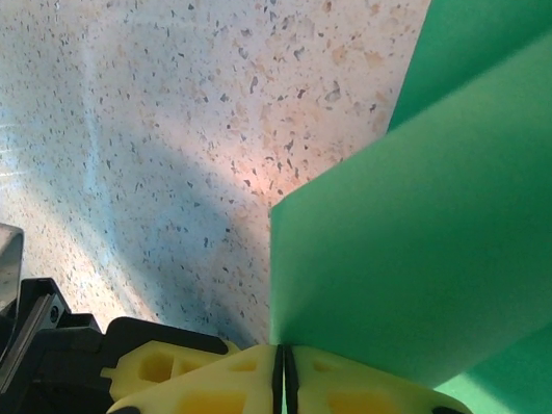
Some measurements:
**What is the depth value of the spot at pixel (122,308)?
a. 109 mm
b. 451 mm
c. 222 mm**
c

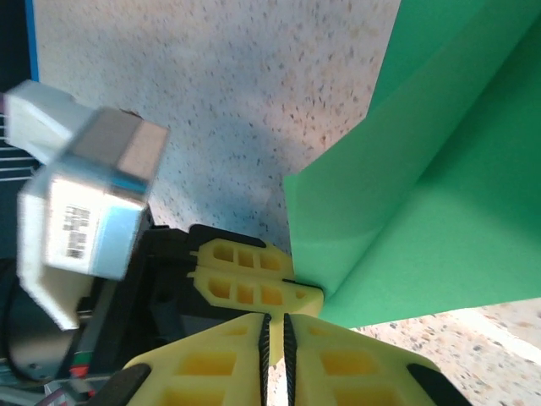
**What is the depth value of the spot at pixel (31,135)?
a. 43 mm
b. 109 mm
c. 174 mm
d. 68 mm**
b

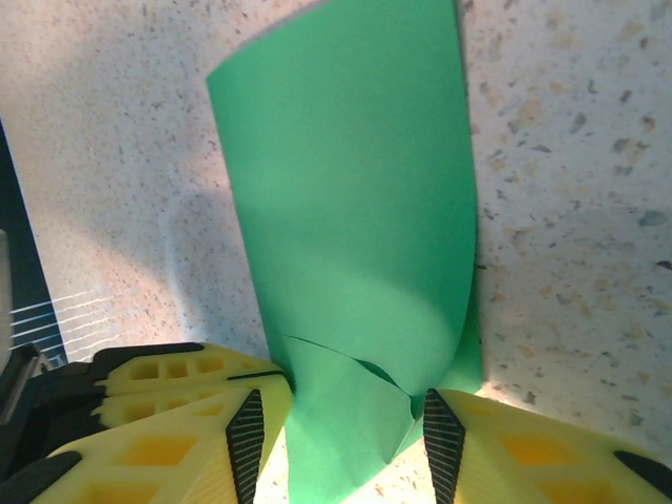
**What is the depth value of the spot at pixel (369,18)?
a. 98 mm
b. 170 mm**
a

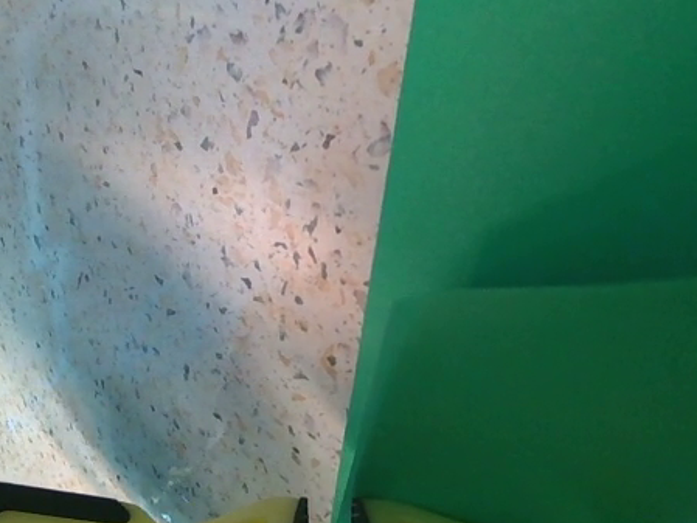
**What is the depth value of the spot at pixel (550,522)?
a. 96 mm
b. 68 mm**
b

